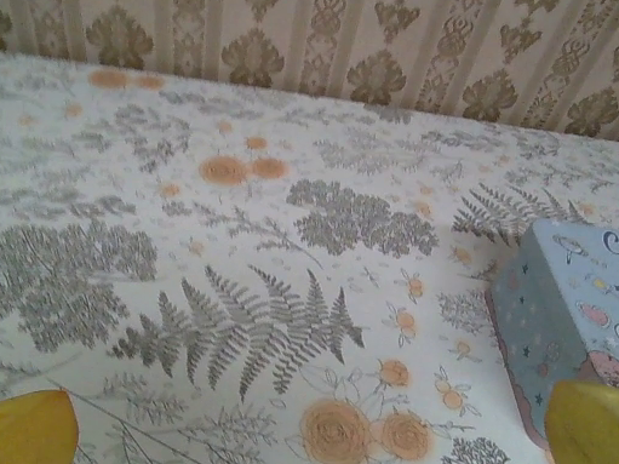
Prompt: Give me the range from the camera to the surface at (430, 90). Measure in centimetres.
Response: 55.8 cm

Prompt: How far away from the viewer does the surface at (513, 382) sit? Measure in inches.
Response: 12.1 in

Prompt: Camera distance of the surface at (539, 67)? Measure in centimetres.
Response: 54.6 cm

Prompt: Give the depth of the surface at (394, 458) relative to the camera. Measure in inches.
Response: 10.2 in

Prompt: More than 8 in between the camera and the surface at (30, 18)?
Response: yes

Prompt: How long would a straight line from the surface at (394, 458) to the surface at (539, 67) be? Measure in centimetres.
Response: 47.8 cm

